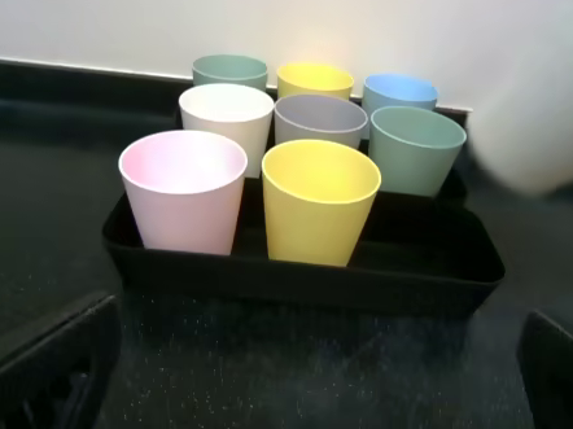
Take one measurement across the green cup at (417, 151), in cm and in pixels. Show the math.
Physical span ~ 6.9 cm
Endpoints: (370, 146), (456, 156)
Apparent span = sqrt((456 - 370)**2 + (156 - 146)**2) = 87 px
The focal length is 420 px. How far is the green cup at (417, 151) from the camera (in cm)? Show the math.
Depth = focal length * physical span / apparent span = 420 * 6.9 / 87 = 33.3 cm
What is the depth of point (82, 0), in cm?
46.1
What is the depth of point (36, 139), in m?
0.449
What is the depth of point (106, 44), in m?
0.486
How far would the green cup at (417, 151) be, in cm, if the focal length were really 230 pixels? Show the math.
Depth = focal length * physical span / apparent span = 230 * 6.9 / 87 = 18.2 cm
